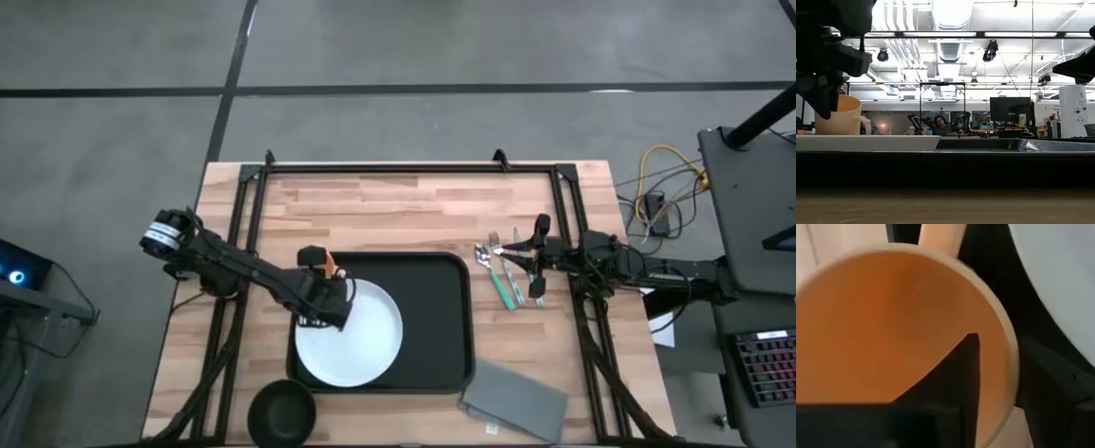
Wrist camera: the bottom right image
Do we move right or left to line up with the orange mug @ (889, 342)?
Left.
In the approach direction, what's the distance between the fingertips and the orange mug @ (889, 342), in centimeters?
2.9 centimeters.
